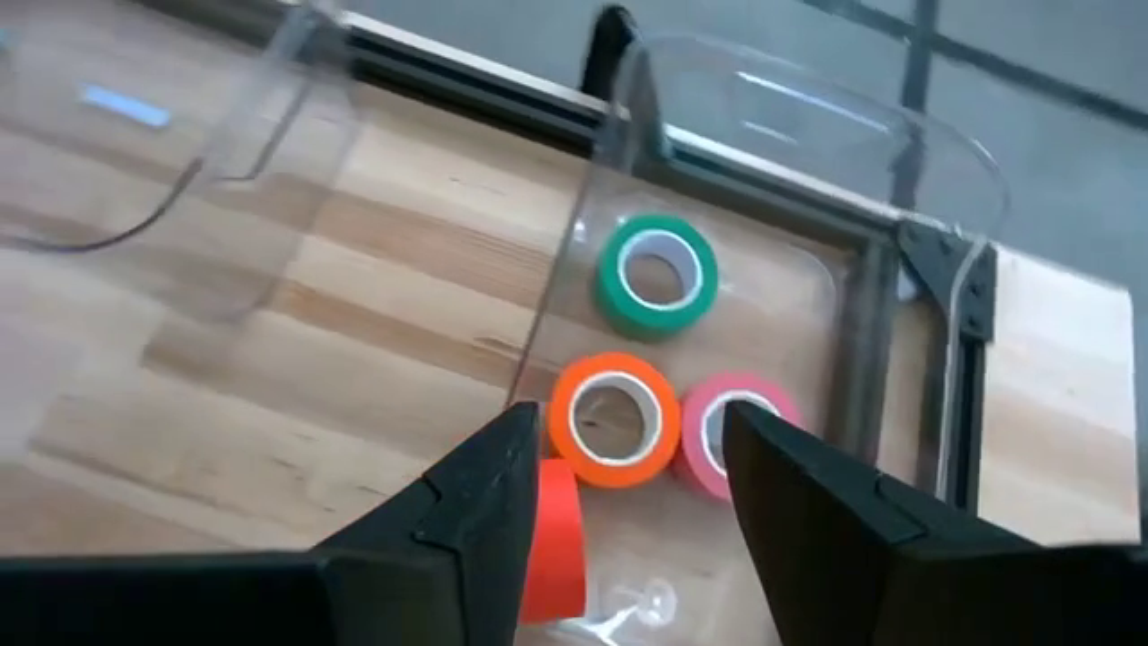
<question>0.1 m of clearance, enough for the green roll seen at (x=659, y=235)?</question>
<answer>Yes.</answer>
